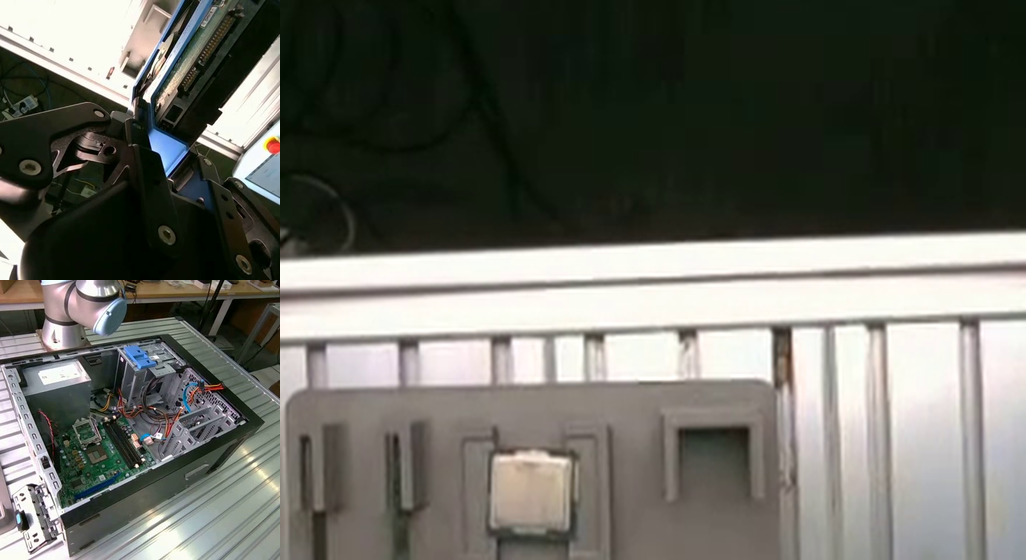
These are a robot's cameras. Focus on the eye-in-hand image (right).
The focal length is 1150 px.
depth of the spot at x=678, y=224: 1.35m.
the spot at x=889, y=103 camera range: 1.35m.
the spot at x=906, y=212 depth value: 1.34m.
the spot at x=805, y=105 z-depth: 1.36m.
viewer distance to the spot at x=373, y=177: 1.37m.
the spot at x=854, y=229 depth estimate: 1.35m.
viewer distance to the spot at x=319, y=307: 0.50m.
